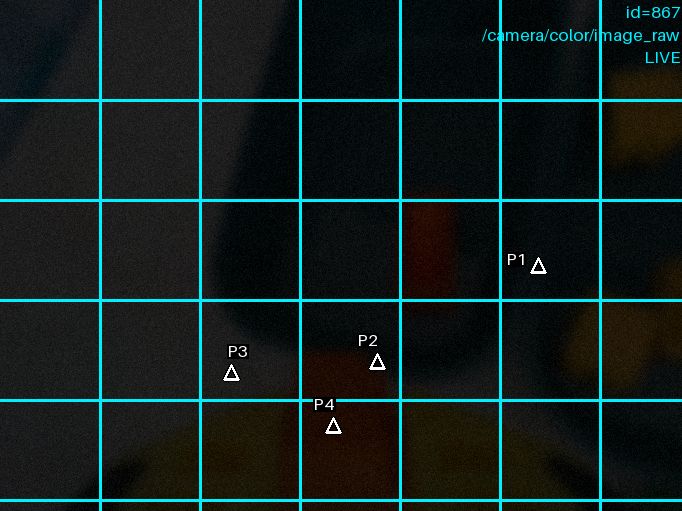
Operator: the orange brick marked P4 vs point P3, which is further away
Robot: point P3
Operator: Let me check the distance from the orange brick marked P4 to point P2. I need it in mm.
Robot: about 145 mm
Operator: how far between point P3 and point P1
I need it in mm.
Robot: about 205 mm
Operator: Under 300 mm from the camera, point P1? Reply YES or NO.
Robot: YES
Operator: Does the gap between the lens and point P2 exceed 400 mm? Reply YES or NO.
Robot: NO
